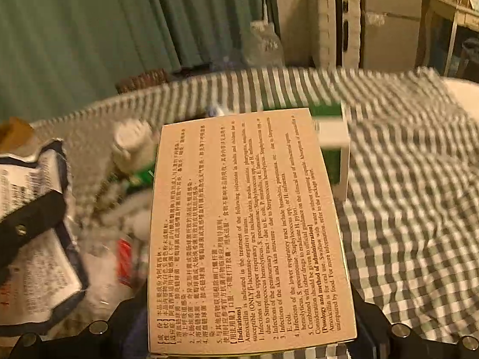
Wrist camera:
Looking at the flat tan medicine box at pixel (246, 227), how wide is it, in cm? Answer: 6.7 cm
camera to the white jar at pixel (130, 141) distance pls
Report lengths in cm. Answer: 31.0 cm
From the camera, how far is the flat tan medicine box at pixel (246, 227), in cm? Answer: 9.0 cm
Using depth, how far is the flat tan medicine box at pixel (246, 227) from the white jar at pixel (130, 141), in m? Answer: 0.281 m
